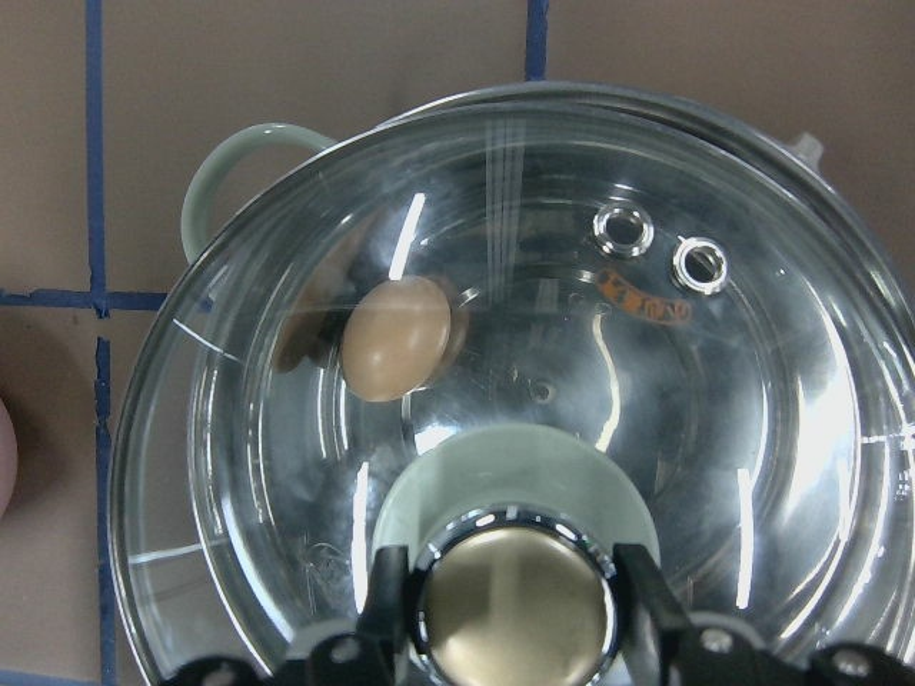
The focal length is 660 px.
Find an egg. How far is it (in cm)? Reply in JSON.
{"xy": [398, 327], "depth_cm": 27.8}
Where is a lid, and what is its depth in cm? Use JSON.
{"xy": [608, 267], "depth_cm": 27.3}
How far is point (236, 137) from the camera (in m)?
0.224
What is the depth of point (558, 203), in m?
0.246
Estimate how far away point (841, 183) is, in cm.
31.0
